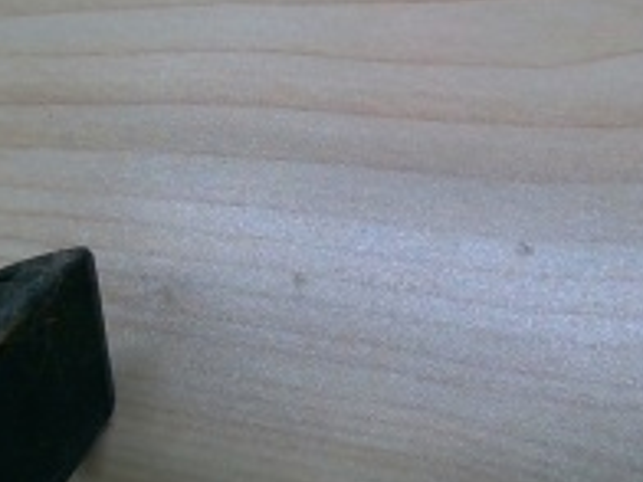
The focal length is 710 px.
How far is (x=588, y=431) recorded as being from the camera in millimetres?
91

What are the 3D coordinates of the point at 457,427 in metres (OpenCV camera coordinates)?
(0.018, 0.025, 0.093)

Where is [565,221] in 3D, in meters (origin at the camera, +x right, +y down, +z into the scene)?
(0.037, -0.003, 0.104)

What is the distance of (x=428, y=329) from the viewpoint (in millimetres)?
99

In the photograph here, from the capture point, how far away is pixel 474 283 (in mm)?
101

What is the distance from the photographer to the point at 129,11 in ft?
0.426

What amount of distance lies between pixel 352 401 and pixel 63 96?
7.0 cm

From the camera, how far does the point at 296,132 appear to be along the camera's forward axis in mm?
115

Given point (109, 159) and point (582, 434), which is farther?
point (109, 159)

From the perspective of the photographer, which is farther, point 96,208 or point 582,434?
point 96,208

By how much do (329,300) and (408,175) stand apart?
0.024 m

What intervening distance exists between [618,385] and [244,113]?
7.1 cm

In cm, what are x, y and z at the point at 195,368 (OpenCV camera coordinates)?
(-1.7, 1.8, 10.0)

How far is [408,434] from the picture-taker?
0.305 feet

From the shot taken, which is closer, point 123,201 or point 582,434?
point 582,434

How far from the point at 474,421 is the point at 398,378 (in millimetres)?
12

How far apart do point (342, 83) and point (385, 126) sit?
1.1 centimetres

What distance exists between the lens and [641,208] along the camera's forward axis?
104 millimetres

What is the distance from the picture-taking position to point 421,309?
0.329 feet

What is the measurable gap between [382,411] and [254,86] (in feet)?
0.190

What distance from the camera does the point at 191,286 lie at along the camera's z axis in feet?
0.346
